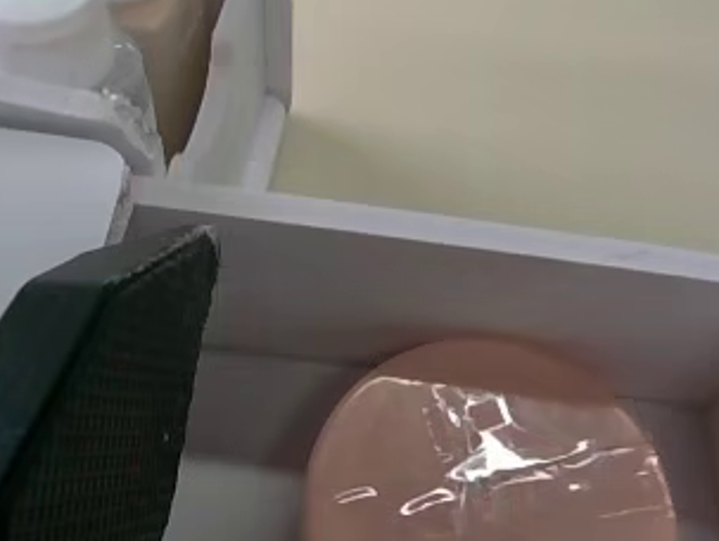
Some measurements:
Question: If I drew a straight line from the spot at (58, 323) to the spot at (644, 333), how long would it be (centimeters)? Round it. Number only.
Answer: 11

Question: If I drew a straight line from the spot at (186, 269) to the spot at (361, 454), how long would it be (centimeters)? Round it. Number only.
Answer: 6

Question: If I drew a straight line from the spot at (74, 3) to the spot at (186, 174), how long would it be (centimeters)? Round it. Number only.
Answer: 5

